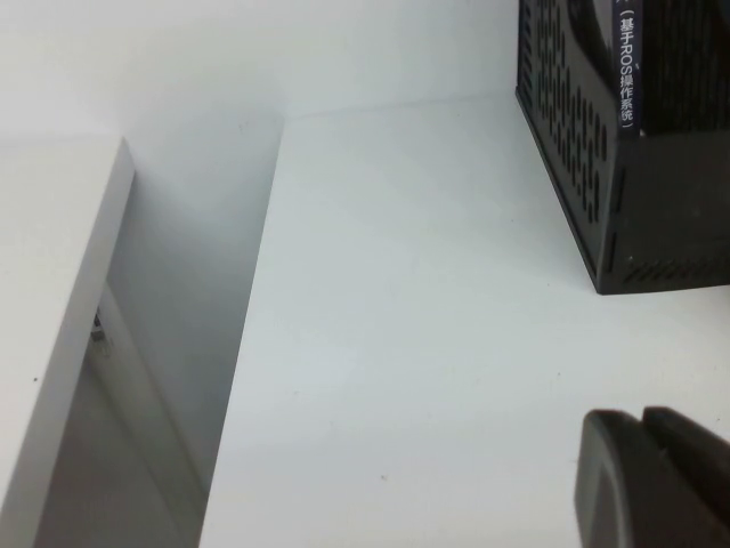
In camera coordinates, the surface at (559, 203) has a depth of 0.466 m.
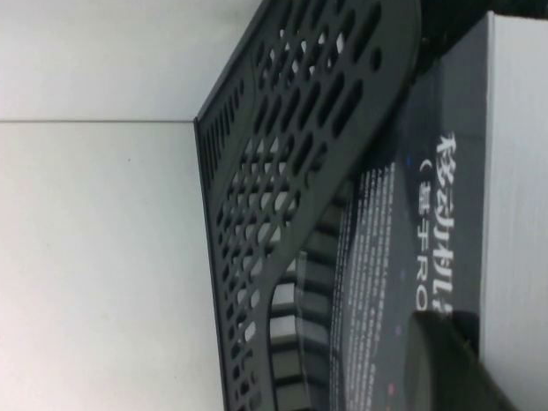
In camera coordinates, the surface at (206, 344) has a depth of 0.420 m.
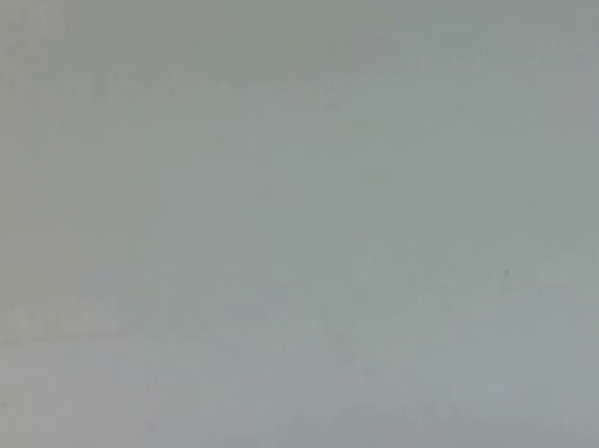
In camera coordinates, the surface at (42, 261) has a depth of 0.396 m.
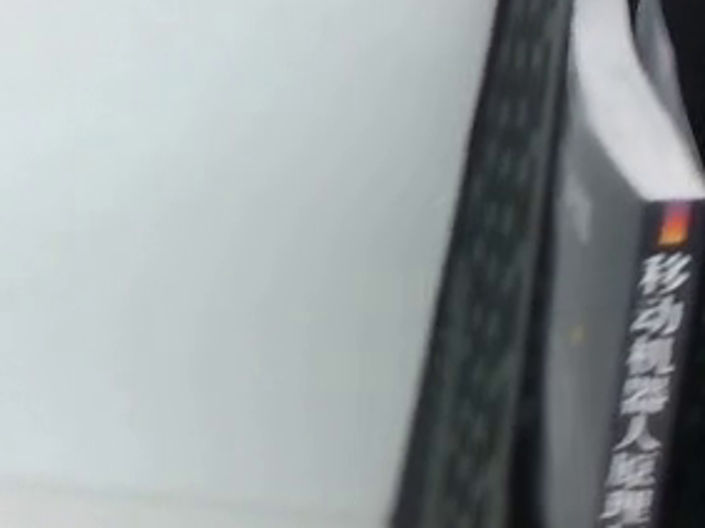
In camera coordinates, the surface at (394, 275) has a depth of 0.584 m.
